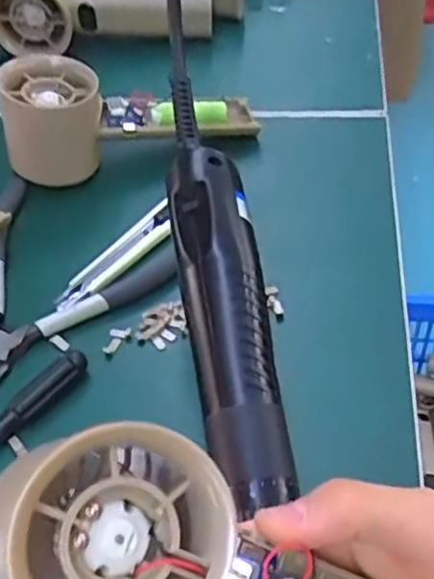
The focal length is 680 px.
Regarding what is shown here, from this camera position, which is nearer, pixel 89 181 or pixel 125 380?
pixel 125 380

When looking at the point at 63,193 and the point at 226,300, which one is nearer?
the point at 226,300

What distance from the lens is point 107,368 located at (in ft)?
1.178

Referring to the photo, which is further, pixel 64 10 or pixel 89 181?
pixel 64 10

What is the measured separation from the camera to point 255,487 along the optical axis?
261mm

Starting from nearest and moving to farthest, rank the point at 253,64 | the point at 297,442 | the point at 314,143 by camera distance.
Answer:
the point at 314,143 → the point at 253,64 → the point at 297,442

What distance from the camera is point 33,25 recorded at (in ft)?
1.749

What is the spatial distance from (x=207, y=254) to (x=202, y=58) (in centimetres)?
28.2

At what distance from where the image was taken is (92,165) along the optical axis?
444 millimetres

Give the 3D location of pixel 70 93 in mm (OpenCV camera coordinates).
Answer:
(-86, -115, 433)

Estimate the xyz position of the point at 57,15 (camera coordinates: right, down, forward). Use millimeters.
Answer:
(-112, -191, 525)

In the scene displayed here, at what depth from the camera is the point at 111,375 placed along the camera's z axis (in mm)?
357

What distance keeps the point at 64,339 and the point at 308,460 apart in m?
0.489

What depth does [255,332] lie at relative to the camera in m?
0.297

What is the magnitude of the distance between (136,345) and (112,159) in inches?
5.46

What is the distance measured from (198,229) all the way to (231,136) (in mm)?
163

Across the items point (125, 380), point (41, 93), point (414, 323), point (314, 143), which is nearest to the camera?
point (125, 380)

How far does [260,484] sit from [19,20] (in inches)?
16.22

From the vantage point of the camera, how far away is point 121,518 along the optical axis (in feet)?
0.571

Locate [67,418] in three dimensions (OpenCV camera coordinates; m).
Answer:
(-0.075, 0.065, 0.344)

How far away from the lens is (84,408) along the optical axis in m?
0.349

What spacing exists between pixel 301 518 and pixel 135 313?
7.61 inches

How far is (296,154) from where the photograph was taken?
0.517 meters
